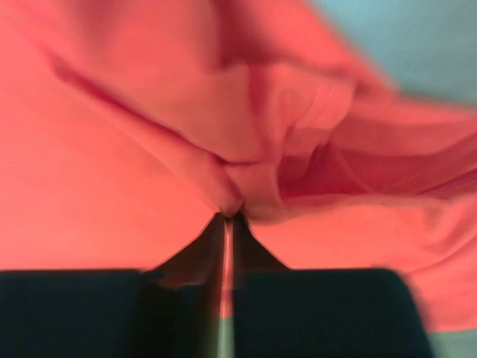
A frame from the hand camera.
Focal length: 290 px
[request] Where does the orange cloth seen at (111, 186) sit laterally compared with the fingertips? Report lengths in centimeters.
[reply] 7.3 cm to the left
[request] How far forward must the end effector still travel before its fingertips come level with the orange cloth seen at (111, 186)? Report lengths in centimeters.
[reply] 3.2 cm
